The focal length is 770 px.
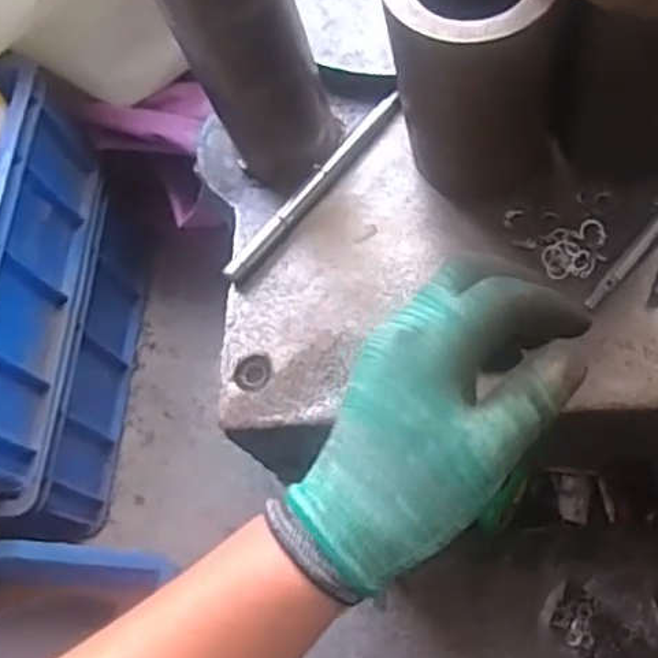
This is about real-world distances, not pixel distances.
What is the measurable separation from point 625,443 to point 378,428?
53.0 centimetres

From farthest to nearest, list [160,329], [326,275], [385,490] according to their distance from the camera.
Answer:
[160,329], [326,275], [385,490]

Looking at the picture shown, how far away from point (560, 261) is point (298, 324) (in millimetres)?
157

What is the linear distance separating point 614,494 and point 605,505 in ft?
0.051

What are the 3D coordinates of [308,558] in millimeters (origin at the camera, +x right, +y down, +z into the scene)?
(-5, 90, 305)

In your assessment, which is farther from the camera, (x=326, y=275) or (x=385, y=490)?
(x=326, y=275)

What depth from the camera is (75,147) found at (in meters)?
0.861

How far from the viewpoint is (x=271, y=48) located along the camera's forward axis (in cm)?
41.9

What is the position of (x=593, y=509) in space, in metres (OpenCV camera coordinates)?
(0.280, 0.191, 0.769)

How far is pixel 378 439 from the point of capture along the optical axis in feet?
1.006

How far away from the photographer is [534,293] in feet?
1.047

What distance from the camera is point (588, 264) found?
42.7 centimetres

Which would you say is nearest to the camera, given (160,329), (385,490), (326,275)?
(385,490)

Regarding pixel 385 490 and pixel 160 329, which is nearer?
pixel 385 490

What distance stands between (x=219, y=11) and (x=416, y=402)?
0.697 ft

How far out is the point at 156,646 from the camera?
311mm

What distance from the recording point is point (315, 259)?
1.558 ft

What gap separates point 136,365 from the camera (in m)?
0.974

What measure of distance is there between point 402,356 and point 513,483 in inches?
19.76

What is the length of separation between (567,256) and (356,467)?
0.200 m

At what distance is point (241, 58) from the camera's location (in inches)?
16.17

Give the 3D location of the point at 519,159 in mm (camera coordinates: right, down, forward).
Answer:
(113, -99, 436)
